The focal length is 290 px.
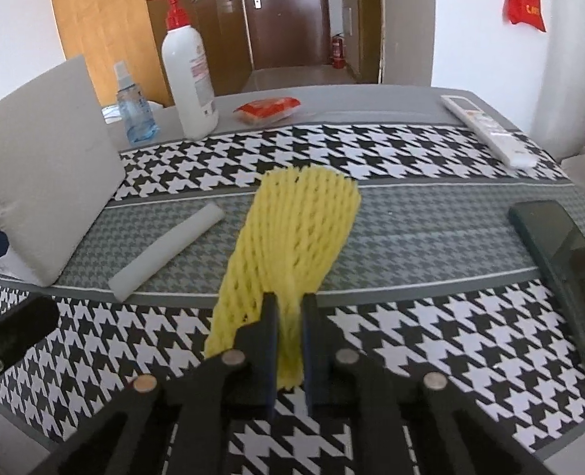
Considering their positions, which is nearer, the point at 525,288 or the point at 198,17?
the point at 525,288

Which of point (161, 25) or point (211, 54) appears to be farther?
point (211, 54)

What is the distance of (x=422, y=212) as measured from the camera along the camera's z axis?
0.215 metres

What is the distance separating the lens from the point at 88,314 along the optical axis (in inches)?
6.79

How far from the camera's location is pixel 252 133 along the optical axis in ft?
1.101

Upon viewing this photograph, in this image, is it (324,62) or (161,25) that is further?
(324,62)

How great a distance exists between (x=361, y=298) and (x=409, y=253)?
0.167ft

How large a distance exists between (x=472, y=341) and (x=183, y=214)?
0.790ft

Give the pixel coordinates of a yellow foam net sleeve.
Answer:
(292, 230)

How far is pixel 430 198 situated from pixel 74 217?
32.7cm

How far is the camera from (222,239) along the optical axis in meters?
0.215

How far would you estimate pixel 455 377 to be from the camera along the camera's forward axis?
0.126m

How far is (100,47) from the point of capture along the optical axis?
38.58 inches

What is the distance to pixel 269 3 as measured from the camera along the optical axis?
2.642 m

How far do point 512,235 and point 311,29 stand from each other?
3.742 m

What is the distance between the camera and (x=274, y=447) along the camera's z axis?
11.4 centimetres

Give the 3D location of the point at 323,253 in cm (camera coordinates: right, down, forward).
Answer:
(1.4, 0.7, 13.6)

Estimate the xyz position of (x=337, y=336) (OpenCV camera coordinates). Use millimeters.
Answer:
(15, 34, 94)

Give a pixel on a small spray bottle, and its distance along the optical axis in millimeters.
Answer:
(135, 108), 333 millimeters
